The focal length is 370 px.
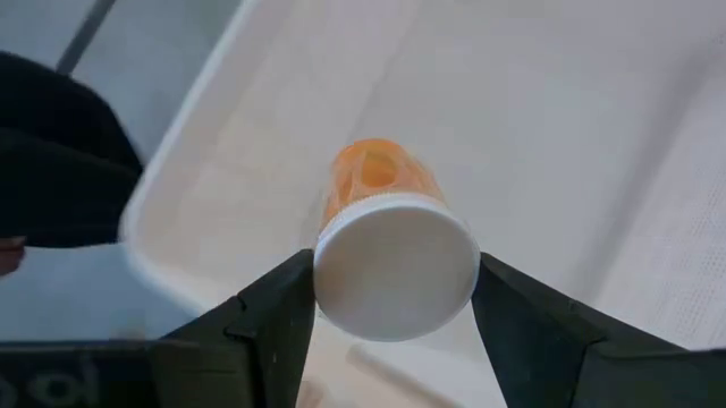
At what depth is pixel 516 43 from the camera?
35.7 centimetres

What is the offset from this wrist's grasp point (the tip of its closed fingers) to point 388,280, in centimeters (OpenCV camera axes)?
(-0.4, 0.0, -1.3)

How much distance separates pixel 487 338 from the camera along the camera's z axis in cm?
9.3

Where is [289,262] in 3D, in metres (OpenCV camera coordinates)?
(-0.020, 0.014, 0.096)

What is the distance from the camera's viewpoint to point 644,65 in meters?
0.335

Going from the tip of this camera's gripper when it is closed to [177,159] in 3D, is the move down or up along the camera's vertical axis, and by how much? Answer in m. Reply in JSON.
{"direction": "up", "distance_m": 0.040}

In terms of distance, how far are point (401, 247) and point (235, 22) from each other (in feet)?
0.411

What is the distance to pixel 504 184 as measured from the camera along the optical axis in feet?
1.131

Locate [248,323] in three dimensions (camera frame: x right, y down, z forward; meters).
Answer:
(-0.020, 0.020, 0.063)

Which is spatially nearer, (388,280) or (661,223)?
(388,280)

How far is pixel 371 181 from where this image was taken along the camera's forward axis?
0.111 meters

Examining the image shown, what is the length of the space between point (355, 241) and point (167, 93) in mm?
1466

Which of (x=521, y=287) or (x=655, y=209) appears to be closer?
(x=521, y=287)

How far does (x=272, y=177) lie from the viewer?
24.2 centimetres

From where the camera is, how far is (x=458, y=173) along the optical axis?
35.0cm

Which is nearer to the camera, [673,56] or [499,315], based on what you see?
[499,315]

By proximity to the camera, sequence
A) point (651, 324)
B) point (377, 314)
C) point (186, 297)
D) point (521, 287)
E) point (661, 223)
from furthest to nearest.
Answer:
point (661, 223)
point (651, 324)
point (186, 297)
point (377, 314)
point (521, 287)

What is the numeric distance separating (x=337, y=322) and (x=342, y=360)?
58mm

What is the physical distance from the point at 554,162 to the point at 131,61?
59.69 inches

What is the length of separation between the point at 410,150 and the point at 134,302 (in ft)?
4.066

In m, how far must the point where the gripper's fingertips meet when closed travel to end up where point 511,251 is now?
0.261

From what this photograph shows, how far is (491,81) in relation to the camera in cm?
35.6

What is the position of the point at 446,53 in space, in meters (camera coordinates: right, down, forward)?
(0.080, -0.152, 0.362)

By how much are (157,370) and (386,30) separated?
324 millimetres

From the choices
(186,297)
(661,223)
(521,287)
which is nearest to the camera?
(521,287)

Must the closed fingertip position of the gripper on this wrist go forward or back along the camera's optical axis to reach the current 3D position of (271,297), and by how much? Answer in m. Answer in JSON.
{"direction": "back", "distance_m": 0.036}

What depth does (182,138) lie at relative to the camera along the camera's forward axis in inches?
6.03
